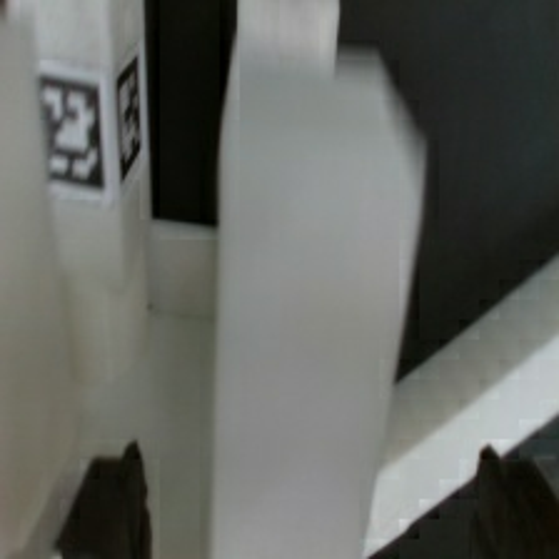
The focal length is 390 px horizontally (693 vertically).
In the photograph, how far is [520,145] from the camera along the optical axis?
0.177 meters

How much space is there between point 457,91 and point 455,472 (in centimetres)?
9.3

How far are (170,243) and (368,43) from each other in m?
0.096

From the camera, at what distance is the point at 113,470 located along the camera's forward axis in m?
0.075

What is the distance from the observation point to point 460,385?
17.4cm

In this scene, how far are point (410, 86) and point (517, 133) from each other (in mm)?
51

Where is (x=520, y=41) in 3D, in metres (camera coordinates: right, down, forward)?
(0.101, -0.056, 0.168)

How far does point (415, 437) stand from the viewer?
170mm

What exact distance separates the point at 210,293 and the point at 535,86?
0.495 feet

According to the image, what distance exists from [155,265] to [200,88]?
47 mm

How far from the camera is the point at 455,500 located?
0.692ft

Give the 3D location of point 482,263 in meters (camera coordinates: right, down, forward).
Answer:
(0.094, -0.003, 0.186)

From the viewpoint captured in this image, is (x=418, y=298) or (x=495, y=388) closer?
(x=495, y=388)

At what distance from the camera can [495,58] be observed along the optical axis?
0.169 metres

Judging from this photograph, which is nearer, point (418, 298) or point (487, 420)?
point (487, 420)

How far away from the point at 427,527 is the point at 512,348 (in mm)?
76

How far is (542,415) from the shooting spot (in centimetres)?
16.7

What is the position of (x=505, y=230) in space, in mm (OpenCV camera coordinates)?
(103, -12, 184)

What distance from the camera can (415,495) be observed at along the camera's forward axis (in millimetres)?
171

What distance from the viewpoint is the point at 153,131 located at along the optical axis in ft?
0.550
